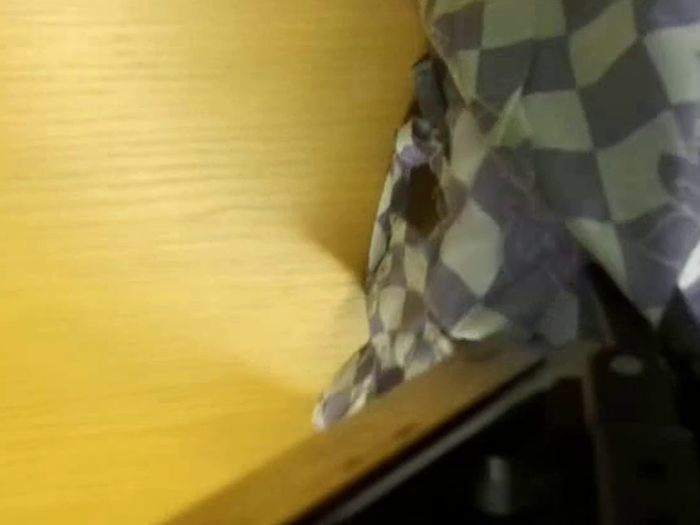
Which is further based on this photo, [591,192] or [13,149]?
[13,149]

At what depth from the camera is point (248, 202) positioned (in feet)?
1.242

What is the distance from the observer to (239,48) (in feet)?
1.128

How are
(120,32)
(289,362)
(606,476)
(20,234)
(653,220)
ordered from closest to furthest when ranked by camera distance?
(606,476) → (653,220) → (120,32) → (20,234) → (289,362)

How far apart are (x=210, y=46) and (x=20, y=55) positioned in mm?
64

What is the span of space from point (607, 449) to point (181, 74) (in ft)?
0.914

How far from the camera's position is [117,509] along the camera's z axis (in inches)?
18.24

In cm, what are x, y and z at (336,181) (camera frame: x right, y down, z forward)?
(-0.5, -3.3, 37.6)

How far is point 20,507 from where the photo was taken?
0.458 metres

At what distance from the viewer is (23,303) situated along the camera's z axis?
39.7 cm

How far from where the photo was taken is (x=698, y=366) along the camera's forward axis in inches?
4.92

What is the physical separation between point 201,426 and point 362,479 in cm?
34.8

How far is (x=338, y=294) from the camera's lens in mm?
407

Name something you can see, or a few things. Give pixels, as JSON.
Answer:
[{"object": "purple-and-white checkered cloth", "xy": [600, 66]}]

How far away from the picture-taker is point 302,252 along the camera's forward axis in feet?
1.291

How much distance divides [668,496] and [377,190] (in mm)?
295

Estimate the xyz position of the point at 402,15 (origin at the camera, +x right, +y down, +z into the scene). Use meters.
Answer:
(0.019, -0.091, 0.340)

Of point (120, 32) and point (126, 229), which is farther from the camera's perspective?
point (126, 229)
